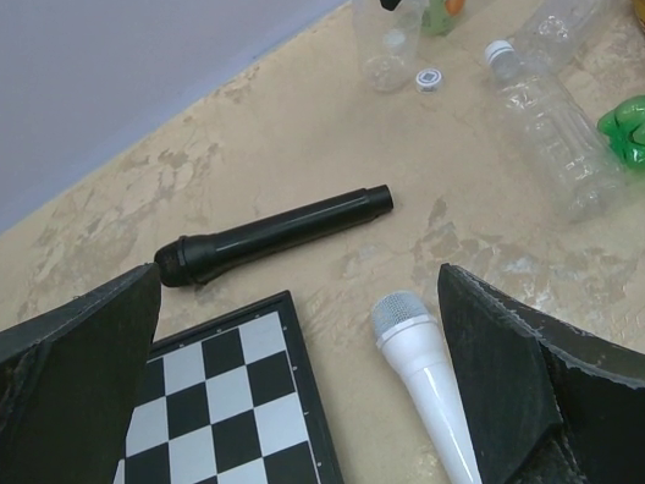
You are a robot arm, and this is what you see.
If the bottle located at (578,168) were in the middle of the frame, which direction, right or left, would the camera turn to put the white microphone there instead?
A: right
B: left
B: left

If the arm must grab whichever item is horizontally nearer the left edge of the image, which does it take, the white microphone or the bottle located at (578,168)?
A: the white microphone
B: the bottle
A: the white microphone

